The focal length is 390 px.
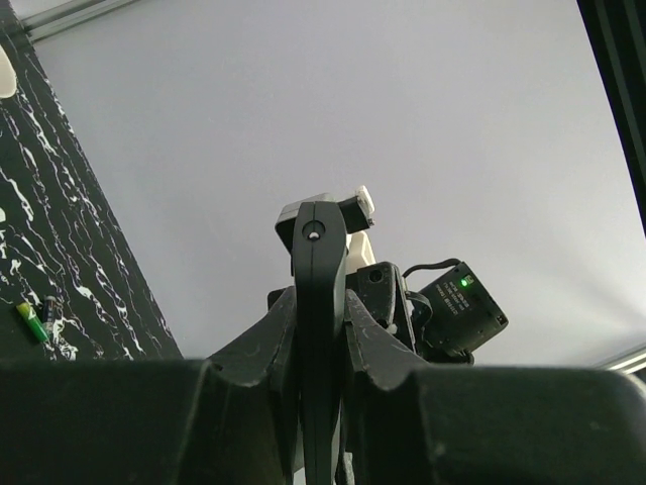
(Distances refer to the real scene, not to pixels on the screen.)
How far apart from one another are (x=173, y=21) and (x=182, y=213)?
34.6 centimetres

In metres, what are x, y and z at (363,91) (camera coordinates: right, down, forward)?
(0.074, -0.292, 0.740)

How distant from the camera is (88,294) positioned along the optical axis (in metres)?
0.505

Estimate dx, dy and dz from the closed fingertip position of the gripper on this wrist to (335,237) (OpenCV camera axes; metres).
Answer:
(0.005, -0.021, -0.053)

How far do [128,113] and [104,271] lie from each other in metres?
0.321

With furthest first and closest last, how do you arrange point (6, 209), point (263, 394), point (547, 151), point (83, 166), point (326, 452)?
point (547, 151), point (83, 166), point (6, 209), point (326, 452), point (263, 394)

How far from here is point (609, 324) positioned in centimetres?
82.8

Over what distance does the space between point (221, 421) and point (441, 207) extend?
77.5 cm

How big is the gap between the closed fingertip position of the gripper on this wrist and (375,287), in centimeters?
8.6

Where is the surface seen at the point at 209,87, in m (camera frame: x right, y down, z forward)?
(-0.212, -0.293, 0.722)

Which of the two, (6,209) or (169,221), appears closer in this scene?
(6,209)

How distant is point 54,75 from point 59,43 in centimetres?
5.6

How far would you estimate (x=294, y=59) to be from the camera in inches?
28.59

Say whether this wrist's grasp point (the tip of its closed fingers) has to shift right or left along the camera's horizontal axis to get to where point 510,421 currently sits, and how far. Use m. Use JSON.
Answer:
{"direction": "right", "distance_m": 0.017}

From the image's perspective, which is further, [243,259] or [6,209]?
[243,259]

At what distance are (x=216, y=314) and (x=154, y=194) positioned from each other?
0.840ft

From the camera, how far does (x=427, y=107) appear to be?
74.9 centimetres

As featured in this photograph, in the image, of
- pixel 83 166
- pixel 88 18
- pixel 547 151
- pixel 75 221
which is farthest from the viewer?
pixel 547 151

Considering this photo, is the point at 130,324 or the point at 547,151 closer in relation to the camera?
the point at 130,324

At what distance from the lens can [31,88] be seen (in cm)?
57.6

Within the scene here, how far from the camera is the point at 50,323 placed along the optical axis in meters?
0.407

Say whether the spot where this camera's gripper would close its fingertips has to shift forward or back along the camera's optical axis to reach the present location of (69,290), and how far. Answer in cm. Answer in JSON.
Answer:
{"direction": "forward", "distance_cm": 32.1}

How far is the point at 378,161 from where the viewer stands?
0.756 m

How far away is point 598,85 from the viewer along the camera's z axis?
0.758 metres

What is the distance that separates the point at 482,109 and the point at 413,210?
0.771 feet

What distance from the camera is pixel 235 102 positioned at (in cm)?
72.8

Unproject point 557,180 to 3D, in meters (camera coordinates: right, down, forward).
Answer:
(0.465, -0.131, 0.779)
